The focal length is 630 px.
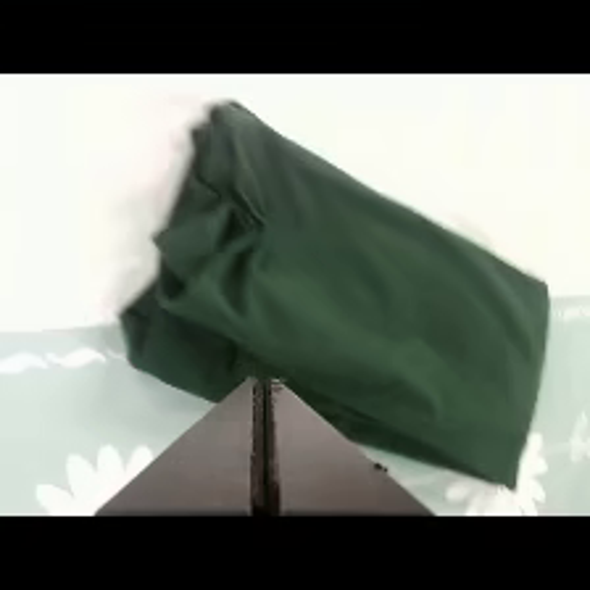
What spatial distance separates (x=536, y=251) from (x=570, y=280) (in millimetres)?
49

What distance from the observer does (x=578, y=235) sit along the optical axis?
2.004 ft

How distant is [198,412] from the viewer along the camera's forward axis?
0.402m

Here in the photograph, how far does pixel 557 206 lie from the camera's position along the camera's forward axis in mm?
602

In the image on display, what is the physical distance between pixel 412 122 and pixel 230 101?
0.558 ft

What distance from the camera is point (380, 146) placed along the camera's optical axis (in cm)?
51.0

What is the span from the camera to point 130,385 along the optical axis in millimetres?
384

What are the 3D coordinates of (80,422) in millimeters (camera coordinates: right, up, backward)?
(-113, -68, -366)

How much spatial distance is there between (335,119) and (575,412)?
33.9 cm

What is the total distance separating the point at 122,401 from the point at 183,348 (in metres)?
0.048

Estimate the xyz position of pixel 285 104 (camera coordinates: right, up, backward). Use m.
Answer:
(0.008, 0.149, -0.469)

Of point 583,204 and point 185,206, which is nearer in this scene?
point 185,206

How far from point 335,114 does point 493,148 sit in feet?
0.559

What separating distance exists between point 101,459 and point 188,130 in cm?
22.1

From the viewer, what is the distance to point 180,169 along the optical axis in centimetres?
42.1

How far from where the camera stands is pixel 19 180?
0.371m

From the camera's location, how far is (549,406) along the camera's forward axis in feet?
1.830

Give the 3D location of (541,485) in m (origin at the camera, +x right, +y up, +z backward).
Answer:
(0.226, -0.154, -0.537)

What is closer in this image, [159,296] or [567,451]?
[159,296]

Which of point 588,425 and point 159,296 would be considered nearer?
point 159,296

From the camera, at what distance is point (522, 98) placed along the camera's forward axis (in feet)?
1.959
